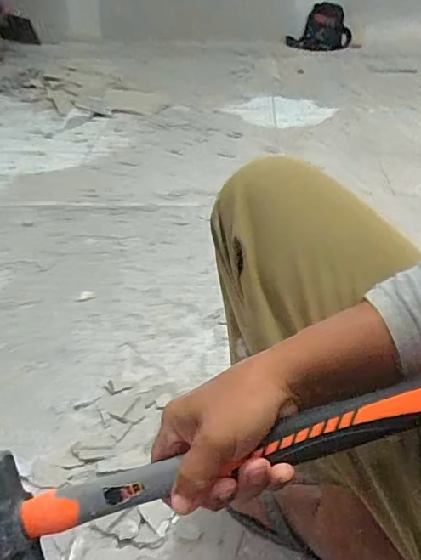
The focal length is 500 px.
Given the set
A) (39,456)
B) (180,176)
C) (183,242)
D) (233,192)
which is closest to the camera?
(233,192)

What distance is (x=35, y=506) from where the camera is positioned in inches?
13.98

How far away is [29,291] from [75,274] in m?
0.095

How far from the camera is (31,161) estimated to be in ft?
5.183

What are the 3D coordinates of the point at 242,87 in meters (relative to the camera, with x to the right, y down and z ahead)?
(0.171, -0.993, 2.635)

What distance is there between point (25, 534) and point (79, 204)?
1061 mm

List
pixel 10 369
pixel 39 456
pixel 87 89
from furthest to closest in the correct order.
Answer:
1. pixel 87 89
2. pixel 10 369
3. pixel 39 456

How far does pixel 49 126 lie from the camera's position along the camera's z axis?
1.767 m

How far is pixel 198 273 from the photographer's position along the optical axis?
3.499ft

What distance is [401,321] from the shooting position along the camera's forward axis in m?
0.351

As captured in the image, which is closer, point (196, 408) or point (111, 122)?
point (196, 408)

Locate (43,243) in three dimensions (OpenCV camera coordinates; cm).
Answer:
(-37.8, -8.1, 115.9)

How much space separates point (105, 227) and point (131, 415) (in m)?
0.584

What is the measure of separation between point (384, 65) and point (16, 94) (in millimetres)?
1697

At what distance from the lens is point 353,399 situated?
1.102 feet

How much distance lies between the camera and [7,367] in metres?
0.837

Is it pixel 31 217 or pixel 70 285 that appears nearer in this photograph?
pixel 70 285

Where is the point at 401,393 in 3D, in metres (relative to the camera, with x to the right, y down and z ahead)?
(0.129, 0.077, 0.325)

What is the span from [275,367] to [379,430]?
0.267ft

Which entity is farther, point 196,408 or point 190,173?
point 190,173

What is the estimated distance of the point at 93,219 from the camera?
125.8cm

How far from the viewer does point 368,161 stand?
177.7cm

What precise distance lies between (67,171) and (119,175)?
159 millimetres
